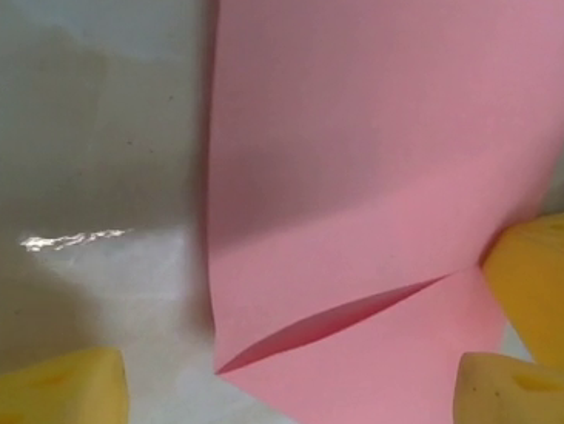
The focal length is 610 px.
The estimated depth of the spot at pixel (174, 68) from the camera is 87 mm.
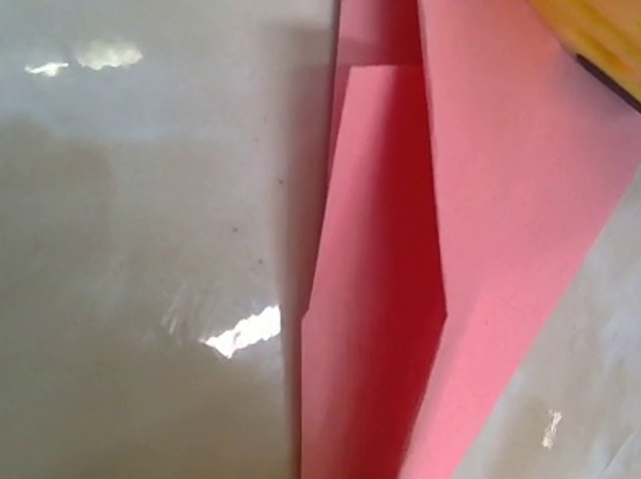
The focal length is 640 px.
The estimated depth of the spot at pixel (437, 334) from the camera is 97 mm.
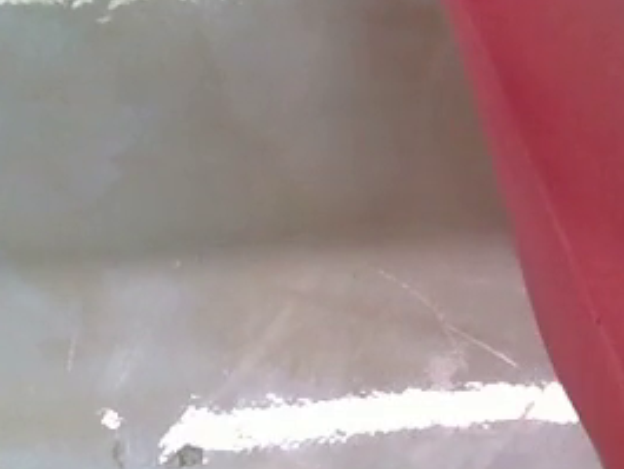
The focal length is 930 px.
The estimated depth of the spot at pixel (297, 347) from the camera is 140 mm.
